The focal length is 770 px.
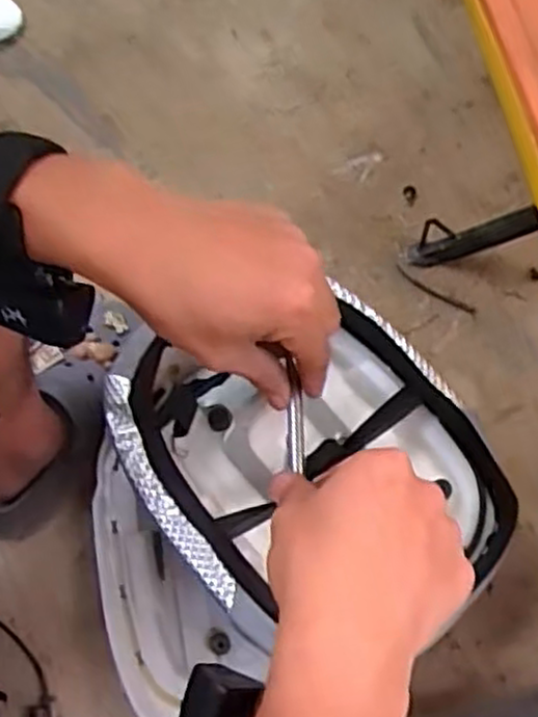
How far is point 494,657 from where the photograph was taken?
2.491 feet

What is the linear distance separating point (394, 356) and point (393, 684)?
0.443 metres

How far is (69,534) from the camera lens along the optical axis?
2.555ft

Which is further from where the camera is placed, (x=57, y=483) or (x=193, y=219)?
(x=57, y=483)

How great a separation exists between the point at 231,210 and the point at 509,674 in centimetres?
60.1

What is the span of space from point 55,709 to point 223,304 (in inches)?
21.64

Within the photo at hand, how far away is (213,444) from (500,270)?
0.407 meters

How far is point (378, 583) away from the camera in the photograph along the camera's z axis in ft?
0.963

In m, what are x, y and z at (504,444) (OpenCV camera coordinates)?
(0.254, 0.093, 0.830)

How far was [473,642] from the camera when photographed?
0.762 meters

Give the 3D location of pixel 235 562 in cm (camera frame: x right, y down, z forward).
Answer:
(-2.8, 16.9, 63.1)

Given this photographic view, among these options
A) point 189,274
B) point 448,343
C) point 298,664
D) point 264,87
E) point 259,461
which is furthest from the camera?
point 264,87

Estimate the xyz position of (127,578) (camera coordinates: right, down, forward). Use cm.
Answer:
(-13.8, 21.4, 74.3)

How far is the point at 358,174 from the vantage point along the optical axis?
93.3 centimetres

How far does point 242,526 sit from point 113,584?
17.9 cm

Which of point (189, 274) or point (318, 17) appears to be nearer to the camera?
point (189, 274)

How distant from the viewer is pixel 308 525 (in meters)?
0.323

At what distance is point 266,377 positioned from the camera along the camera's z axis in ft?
1.313

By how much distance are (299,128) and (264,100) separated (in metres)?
0.061

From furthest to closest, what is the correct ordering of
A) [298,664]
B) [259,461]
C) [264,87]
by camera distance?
1. [264,87]
2. [259,461]
3. [298,664]

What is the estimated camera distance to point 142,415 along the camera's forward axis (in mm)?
667

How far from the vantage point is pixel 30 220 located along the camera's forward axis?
1.115 feet

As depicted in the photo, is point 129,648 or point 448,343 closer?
point 129,648
